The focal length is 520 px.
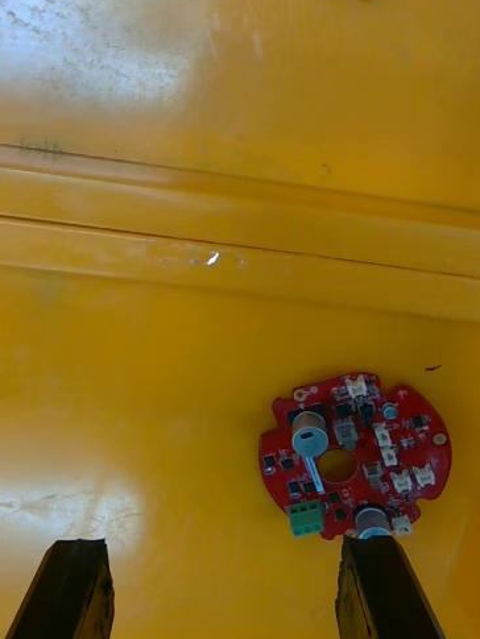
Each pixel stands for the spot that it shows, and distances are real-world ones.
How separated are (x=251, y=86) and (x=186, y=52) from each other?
29 mm

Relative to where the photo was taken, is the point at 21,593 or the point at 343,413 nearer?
the point at 343,413

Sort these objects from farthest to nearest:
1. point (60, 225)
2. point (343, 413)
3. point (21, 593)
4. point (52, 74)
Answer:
point (21, 593), point (343, 413), point (52, 74), point (60, 225)

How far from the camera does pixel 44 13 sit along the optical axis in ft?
0.65

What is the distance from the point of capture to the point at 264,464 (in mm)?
257

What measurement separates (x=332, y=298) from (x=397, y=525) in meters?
0.15

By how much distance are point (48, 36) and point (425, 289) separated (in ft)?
0.57

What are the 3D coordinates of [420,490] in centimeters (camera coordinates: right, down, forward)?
(8.6, 8.2, 25.1)

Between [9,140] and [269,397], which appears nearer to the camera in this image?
[9,140]

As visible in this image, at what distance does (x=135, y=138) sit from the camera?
0.698ft

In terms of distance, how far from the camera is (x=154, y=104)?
0.21m

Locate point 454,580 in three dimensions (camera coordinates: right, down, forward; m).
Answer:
(0.118, 0.144, 0.288)

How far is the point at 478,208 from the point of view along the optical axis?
0.23 meters

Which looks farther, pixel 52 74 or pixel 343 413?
pixel 343 413

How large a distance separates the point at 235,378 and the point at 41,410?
0.09 m

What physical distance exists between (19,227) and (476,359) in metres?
0.21

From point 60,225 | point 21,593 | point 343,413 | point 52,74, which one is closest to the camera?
point 60,225

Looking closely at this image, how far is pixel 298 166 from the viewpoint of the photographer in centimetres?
22.0

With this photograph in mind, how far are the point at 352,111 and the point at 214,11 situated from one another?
0.225 feet

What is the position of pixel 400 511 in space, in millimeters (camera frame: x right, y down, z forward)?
(80, 96, 261)

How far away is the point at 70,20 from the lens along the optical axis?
19.8cm

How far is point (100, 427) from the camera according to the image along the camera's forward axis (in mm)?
249

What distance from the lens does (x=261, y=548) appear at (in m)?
0.28
